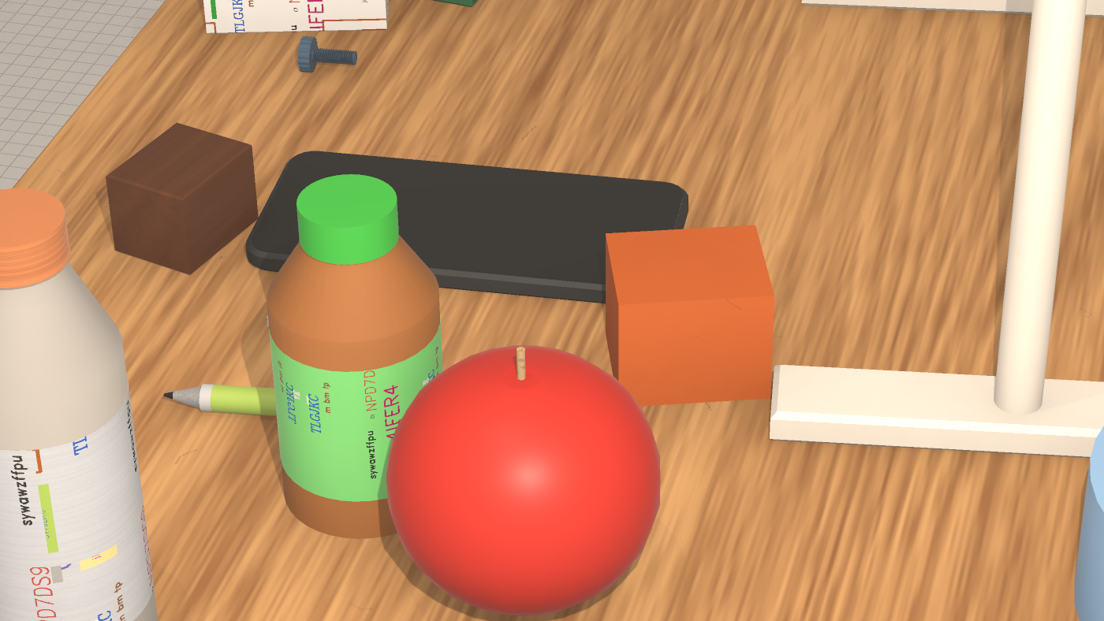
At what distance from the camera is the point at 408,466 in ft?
2.578

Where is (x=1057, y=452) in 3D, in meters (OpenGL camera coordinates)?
(0.164, -0.046, -0.873)

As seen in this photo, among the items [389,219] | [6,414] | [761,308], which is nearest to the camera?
[6,414]

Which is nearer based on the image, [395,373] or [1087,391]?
[395,373]

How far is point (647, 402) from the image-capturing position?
901 millimetres

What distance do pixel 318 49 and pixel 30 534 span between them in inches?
14.67

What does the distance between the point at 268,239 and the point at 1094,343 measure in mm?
295

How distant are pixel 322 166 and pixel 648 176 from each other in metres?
0.123

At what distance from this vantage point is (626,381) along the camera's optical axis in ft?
2.937

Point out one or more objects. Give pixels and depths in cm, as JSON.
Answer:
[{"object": "block", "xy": [182, 198], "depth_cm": 95.2}]

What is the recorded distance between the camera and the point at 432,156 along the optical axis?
1036 millimetres

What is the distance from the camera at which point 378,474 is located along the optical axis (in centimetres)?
83.3

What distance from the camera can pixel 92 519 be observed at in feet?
2.502

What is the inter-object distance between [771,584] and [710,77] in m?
0.313

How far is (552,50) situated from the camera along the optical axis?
3.620ft

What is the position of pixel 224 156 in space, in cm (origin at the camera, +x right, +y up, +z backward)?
(-11.8, 5.6, -97.4)

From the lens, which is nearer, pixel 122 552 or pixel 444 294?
pixel 122 552

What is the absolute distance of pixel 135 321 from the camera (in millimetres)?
946
